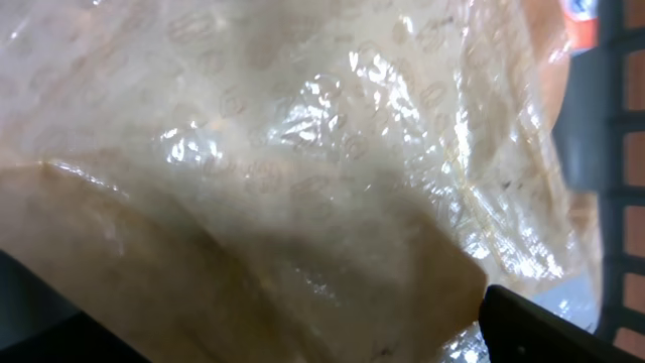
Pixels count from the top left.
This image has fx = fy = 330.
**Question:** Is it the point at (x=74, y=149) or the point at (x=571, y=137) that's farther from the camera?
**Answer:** It's the point at (x=571, y=137).

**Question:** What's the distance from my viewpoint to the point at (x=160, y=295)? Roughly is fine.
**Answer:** 91mm.

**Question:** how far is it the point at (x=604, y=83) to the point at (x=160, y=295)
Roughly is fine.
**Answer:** About 194mm, straight-line.

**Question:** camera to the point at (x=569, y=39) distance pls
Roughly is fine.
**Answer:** The camera is 139mm from the point at (x=569, y=39).

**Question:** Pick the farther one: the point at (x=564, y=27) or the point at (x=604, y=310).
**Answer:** The farther one is the point at (x=604, y=310).

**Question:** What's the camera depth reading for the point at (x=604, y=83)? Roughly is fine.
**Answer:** The point at (x=604, y=83) sits about 144mm away.

